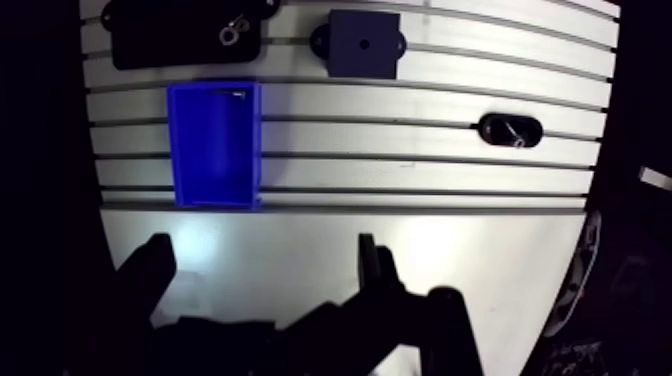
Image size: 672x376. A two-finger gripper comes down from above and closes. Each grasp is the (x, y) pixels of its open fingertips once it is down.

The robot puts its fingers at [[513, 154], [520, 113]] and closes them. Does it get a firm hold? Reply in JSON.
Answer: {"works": true}

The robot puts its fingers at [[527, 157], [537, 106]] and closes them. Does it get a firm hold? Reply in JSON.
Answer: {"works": true}

